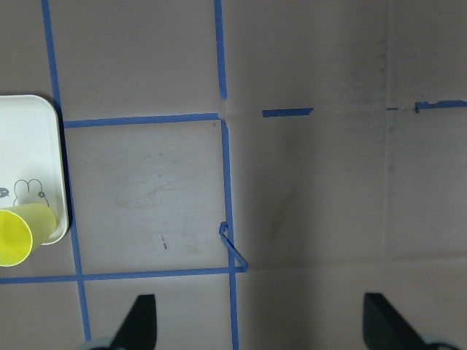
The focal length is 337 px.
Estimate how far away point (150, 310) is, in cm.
13.5
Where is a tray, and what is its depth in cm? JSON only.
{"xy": [29, 139], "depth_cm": 49.2}
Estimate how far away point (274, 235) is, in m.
0.523
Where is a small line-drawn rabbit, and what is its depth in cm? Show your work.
Location: (28, 193)
Opposite edges: (15, 192), (44, 192)
Size in the image = 44 - 15 = 29 px
Physical size ≈ 4.4 cm
Depth = focal length · physical size / size in the image = 337 · 4.4 / 29 = 51.1 cm
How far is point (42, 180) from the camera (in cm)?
50.2
